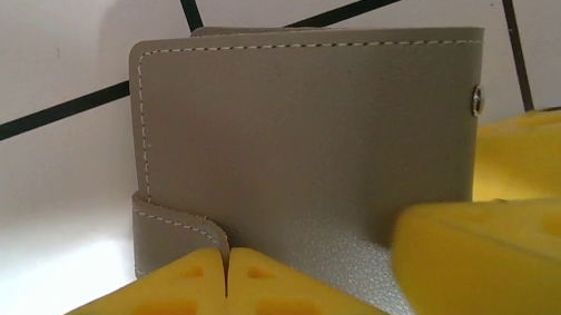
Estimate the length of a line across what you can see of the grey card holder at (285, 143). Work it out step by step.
Real span ≈ 7.7 cm
Edges: (138, 172), (471, 172)
Apparent span = 471 - 138 = 333 px
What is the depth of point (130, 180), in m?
0.12
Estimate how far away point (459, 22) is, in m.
0.14
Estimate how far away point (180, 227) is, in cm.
10.3
